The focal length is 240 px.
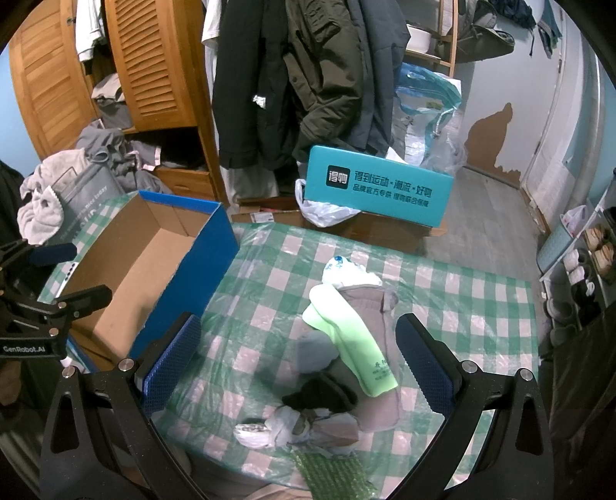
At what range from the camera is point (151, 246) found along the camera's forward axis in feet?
1.44

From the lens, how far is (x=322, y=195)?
55.1 centimetres

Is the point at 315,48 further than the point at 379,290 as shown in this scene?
Yes

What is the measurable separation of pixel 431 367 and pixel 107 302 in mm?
207

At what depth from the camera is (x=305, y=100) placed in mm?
523

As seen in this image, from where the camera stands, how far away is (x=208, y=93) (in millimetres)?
654

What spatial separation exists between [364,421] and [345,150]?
50.2cm

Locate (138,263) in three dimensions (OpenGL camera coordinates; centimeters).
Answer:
(-33.2, -3.0, -41.4)

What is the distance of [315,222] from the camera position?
1.884 ft

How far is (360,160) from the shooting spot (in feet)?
1.58

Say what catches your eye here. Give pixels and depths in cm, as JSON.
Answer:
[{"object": "green checked tablecloth", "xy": [462, 292], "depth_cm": 34.1}, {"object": "light green sock", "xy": [354, 346], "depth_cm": 26.9}, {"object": "taupe sock", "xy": [370, 308], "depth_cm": 30.2}]

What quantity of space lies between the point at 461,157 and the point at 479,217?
73.6 centimetres

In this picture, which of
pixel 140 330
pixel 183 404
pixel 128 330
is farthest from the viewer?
pixel 128 330

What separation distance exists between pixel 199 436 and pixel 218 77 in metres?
0.75

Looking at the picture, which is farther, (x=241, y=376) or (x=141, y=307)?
(x=141, y=307)

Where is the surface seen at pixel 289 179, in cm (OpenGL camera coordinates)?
(-3.6, 27.9, -92.5)

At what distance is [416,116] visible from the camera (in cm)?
41.9

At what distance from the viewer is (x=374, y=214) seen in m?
0.55
